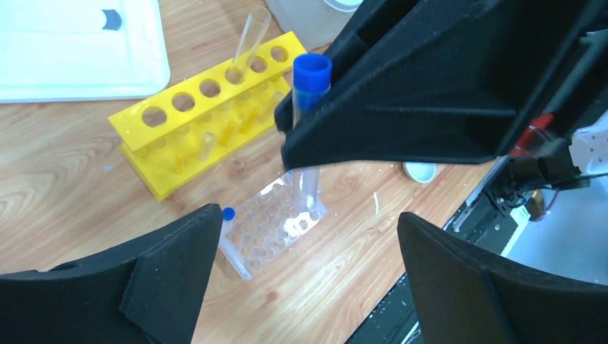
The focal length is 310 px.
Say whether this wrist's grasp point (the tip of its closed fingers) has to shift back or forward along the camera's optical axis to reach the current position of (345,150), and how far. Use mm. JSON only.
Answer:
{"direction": "back", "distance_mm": 38}

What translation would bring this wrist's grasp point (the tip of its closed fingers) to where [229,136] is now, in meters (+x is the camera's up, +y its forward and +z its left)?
(0.067, 0.241, 0.101)

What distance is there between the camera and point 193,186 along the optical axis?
1.254ft

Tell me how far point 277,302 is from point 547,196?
0.594 m

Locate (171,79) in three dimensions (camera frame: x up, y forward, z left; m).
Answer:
(0.125, 0.400, 0.180)

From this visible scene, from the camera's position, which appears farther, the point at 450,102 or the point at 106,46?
the point at 106,46

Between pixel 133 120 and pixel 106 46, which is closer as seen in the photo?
pixel 133 120

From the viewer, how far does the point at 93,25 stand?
1.222 ft

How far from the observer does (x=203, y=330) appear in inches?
13.87

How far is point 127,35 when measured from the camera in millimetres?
385

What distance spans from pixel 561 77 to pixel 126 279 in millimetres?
127

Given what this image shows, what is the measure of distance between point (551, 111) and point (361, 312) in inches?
15.56

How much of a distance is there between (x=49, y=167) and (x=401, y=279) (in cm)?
47.2

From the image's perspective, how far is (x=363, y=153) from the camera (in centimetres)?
11.3

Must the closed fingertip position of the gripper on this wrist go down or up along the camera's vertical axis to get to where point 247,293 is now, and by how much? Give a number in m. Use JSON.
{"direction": "down", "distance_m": 0.127}

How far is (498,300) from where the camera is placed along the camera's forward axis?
0.069 metres

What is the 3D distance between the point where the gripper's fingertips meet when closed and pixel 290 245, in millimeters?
276

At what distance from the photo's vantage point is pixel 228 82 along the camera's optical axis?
332 mm

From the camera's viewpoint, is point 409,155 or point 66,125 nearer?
point 409,155

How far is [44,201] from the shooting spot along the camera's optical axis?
0.320 meters

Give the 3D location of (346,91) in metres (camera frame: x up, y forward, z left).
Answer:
(0.025, 0.094, -0.011)

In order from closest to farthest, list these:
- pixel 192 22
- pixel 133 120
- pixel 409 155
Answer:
pixel 409 155 < pixel 133 120 < pixel 192 22

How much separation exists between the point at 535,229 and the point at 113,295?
2.429 feet

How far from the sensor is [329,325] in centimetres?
41.1

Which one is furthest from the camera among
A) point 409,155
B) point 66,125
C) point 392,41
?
point 66,125

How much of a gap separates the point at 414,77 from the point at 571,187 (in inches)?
23.00

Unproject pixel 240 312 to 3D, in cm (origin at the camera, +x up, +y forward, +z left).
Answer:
(-16.5, 37.2, 8.3)
